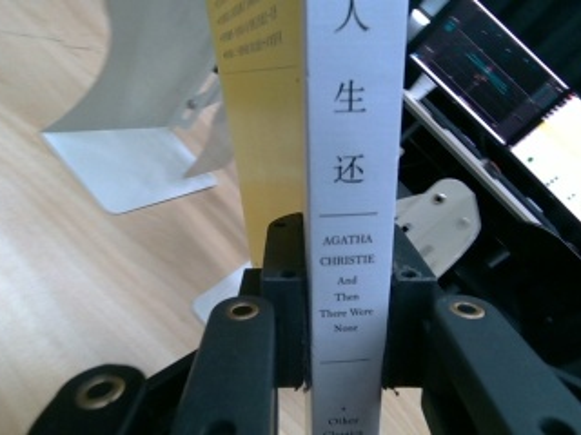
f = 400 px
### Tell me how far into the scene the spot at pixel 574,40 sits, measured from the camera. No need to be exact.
about 172 cm

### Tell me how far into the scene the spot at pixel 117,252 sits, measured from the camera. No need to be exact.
about 27 cm

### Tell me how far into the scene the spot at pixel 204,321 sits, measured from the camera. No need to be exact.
about 28 cm

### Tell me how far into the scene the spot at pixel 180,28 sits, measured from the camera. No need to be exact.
about 32 cm

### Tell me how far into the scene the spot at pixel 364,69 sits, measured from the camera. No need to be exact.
about 6 cm

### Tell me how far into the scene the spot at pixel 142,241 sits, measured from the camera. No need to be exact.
about 29 cm

